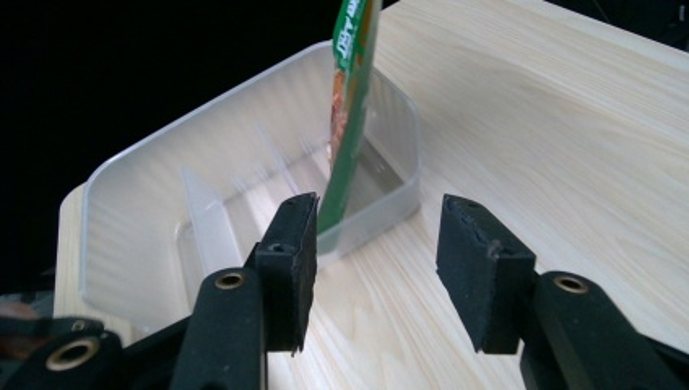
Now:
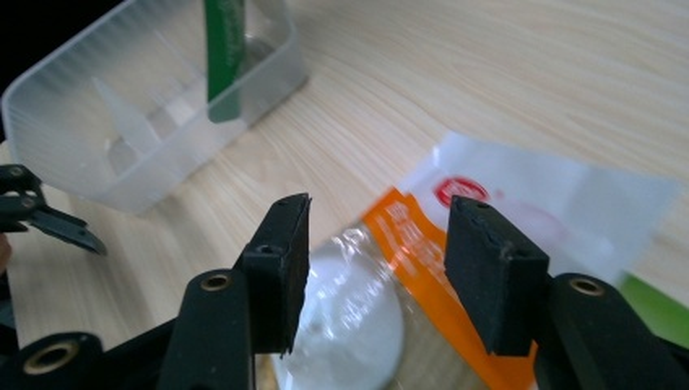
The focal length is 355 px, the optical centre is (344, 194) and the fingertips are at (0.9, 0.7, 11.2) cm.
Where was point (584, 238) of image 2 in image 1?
out of view
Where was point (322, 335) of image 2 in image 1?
out of view
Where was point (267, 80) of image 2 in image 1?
[379, 213]
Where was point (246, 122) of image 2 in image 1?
[340, 252]
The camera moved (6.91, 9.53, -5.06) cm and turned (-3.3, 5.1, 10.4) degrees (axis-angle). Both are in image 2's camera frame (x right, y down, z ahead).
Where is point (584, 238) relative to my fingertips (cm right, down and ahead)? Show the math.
Match in image 1: out of view, so can't triangulate
Depth by eye ≈ 13.6 cm
Right of the camera = (x - centre x) × depth / focal length = (584 - 344) × 13.6 / 355 = 9.2 cm
Down from the camera = (y - centre y) × depth / focal length = (238 - 194) × 13.6 / 355 = 1.7 cm
From the fingertips = (right, down, depth) - fingertips = (9.2, 1.7, 13.6) - (0.9, 0.7, 11.2) = (8.3, 1.0, 2.4) cm
Between the fingers? no
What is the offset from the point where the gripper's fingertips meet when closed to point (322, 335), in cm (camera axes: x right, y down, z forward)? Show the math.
Match in image 1: out of view, so can't triangulate
Depth by eye ≈ 18.3 cm
Right of the camera = (x - centre x) × depth / focal length = (322 - 344) × 18.3 / 355 = -1.1 cm
Down from the camera = (y - centre y) × depth / focal length = (335 - 194) × 18.3 / 355 = 7.3 cm
From the fingertips = (right, down, depth) - fingertips = (-1.1, 7.3, 18.3) - (0.9, 0.7, 11.2) = (-2.0, 6.6, 7.1) cm
Between the fingers? no
